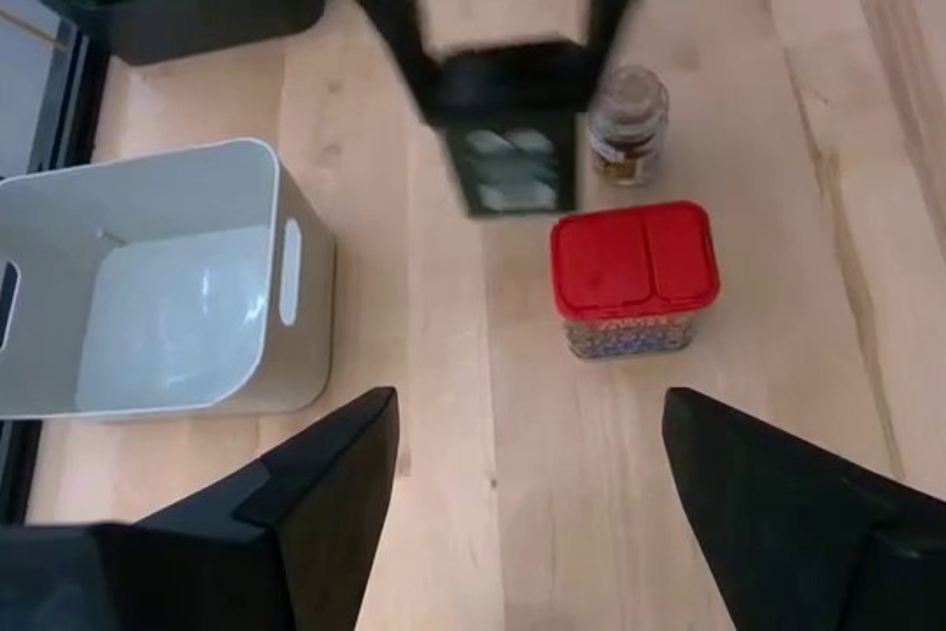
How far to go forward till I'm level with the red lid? 12.9 cm
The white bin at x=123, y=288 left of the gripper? yes
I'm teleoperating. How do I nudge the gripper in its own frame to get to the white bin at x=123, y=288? left by 25.2 cm, then down by 5.4 cm, then forward by 26.7 cm
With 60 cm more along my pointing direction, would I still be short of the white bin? no
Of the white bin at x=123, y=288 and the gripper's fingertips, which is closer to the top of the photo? the white bin at x=123, y=288
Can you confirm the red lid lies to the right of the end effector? yes
